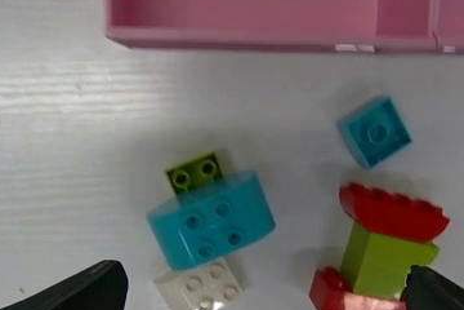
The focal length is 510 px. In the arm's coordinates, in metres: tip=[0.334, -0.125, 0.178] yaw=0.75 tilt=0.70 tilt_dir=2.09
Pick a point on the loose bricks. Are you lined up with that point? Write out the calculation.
Loose bricks: at (210, 222)
Where the gripper would land if it went straight down: (227, 207)
Gap right in the image ≈ -0.009 m
Gap up in the image ≈ -0.008 m
Image right, in the arm's axes = (cos(yaw), sin(yaw)) = (cos(0.75), sin(0.75)) = (0.732, 0.682)
Image up, in the arm's axes = (-sin(yaw), cos(yaw)) = (-0.682, 0.732)
Move = gap right × image right + gap up × image up = -0.009 × (0.732, 0.682) + (-0.008) × (-0.682, 0.732) = (-0.001, -0.012) m
New position = tip + move = (0.334, -0.125) + (-0.001, -0.012) = (0.333, -0.137) m
Distance to move = √((-0.001)² + (-0.012)²) = 0.012 m
Lined up (within 0.02 m)? 0.012 < 0.02, so yes
